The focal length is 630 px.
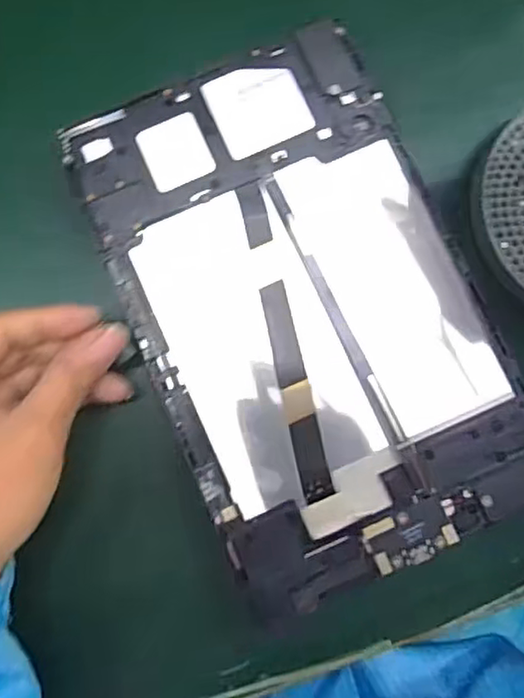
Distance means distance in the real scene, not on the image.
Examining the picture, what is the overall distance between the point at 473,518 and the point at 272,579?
91mm

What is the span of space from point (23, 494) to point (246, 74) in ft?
0.693

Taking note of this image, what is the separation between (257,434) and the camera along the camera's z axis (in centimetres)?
28.9

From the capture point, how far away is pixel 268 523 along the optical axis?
0.932 ft

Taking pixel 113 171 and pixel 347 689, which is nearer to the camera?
pixel 113 171

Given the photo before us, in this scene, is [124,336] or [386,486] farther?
[386,486]

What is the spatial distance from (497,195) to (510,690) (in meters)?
0.245

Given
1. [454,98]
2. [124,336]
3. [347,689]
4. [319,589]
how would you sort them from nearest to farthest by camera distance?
[124,336], [319,589], [454,98], [347,689]

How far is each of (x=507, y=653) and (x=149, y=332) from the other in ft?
0.911

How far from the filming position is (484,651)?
15.70 inches

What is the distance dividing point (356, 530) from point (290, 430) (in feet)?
0.165

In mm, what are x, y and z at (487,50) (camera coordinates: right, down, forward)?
(118, -157, 320)

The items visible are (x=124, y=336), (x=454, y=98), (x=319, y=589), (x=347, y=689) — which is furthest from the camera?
(x=347, y=689)

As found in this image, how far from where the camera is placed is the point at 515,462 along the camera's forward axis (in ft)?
0.946

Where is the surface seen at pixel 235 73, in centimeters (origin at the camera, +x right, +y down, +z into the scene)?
(-1.3, -13.4, 29.0)

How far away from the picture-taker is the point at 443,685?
38.5cm

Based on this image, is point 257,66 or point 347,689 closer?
point 257,66

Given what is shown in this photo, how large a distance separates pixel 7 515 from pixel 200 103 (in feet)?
0.649

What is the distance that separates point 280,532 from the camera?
0.928 ft

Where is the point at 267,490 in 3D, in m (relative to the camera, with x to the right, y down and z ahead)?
(0.002, 0.061, 0.287)

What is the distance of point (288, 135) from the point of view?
291 millimetres

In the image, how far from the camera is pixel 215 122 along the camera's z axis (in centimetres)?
28.9

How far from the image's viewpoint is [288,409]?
0.945ft
